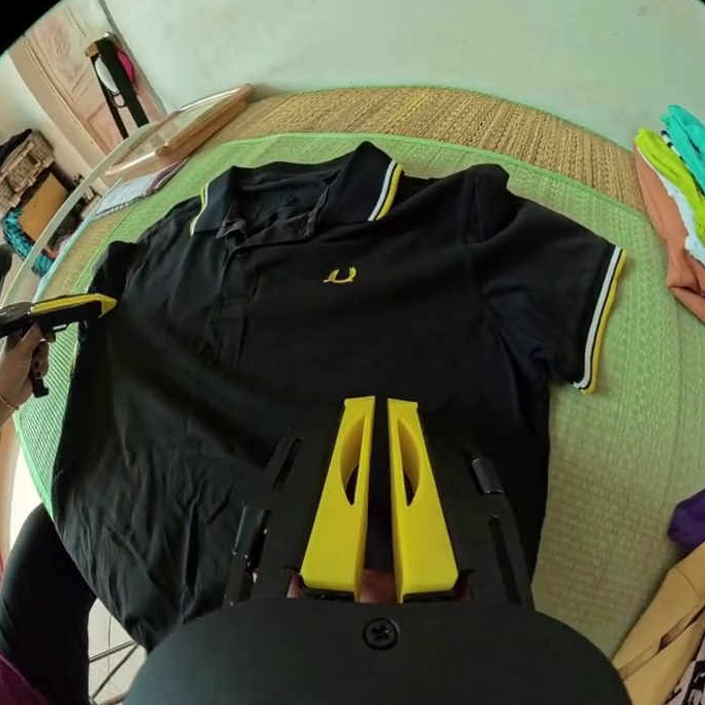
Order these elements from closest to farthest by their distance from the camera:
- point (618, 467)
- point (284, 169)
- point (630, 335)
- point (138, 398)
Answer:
point (618, 467) → point (630, 335) → point (138, 398) → point (284, 169)

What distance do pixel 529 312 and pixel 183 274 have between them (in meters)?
0.38

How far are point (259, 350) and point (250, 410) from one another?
54mm

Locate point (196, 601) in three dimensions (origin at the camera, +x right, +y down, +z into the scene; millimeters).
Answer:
(-140, 197, 162)

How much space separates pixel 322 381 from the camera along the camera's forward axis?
0.743ft

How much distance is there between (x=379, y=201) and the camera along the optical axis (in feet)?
0.93

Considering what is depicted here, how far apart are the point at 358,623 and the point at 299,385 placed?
19.9cm

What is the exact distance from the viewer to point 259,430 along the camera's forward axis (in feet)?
0.72

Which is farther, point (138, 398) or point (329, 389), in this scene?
point (138, 398)

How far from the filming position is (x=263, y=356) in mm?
249

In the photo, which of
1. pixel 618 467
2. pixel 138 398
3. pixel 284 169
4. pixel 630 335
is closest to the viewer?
pixel 618 467

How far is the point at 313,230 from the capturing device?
296 mm

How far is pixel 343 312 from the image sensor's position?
24.9 cm

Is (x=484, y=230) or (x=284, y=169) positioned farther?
(x=284, y=169)

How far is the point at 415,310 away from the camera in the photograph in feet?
0.78

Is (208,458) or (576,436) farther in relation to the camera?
(208,458)

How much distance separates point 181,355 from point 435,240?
0.27m

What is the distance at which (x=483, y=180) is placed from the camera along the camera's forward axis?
24.5 centimetres

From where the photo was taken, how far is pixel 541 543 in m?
0.14

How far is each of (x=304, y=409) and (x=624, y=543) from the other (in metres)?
0.28

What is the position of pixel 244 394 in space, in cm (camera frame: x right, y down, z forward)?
(-9.3, 3.3, 23.7)

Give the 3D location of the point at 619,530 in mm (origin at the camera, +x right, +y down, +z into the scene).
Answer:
(203, 124, 128)

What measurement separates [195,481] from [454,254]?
29.7cm
